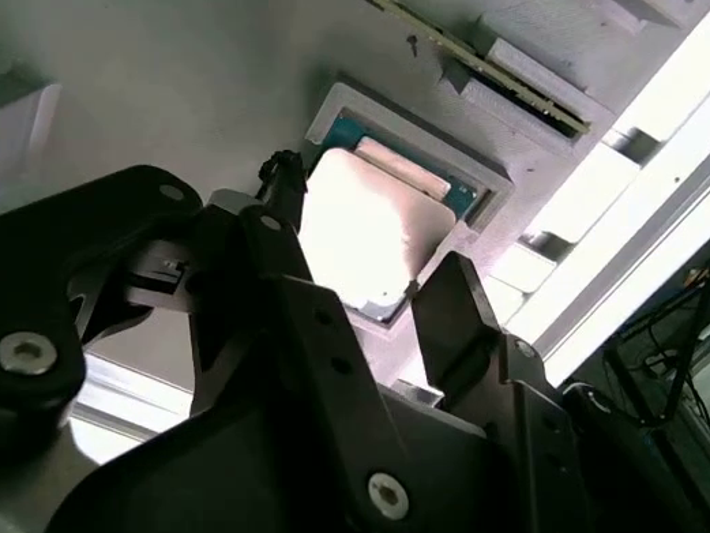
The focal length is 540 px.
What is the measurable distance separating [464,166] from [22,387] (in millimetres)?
119

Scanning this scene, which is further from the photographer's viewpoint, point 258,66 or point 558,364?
point 558,364

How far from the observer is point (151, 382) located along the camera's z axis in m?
0.217

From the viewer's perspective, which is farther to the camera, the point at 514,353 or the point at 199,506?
the point at 514,353

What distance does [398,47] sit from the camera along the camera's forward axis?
0.144m

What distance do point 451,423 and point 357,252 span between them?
7.3 centimetres

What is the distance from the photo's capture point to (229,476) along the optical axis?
67mm

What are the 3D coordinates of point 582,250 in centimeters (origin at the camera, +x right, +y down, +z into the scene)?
(7.6, -0.5, 18.4)

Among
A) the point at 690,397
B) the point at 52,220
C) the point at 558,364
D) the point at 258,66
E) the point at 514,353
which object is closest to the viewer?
the point at 52,220

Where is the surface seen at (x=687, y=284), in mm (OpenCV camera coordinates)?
(683, 37, 1130)

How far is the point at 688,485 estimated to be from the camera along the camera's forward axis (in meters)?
0.834

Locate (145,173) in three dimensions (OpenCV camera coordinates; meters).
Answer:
(-0.043, -0.019, 0.110)

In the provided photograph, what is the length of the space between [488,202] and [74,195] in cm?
10.6

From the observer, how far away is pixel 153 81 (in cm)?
14.8

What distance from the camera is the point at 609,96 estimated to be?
0.492ft

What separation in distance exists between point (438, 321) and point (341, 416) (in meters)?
0.079

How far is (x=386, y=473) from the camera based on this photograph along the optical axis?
0.068 metres

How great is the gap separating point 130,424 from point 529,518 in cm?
20.4

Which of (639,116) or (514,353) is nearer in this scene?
(514,353)

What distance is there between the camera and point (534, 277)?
0.622 ft

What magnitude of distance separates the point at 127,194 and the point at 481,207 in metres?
0.096

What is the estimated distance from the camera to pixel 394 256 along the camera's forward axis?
160 millimetres

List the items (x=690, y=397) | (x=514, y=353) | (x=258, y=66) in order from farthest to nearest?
(x=690, y=397) > (x=258, y=66) > (x=514, y=353)
